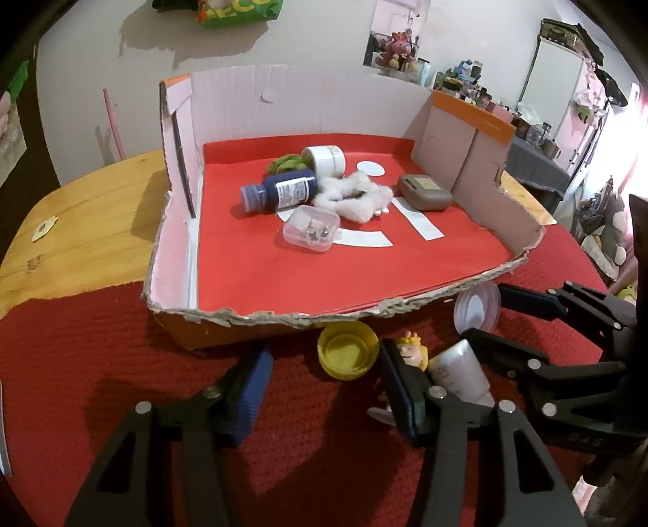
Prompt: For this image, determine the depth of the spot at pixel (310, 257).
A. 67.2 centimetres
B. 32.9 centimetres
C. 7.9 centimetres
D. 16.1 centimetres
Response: D. 16.1 centimetres

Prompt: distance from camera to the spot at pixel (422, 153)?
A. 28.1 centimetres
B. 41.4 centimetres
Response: A. 28.1 centimetres

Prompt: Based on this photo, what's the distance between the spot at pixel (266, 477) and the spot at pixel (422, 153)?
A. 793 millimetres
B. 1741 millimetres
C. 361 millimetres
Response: C. 361 millimetres

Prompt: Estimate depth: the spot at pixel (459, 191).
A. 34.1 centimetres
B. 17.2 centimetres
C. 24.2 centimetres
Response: C. 24.2 centimetres

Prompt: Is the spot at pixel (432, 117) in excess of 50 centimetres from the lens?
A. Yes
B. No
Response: B. No

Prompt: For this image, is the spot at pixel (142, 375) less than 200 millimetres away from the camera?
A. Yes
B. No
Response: A. Yes

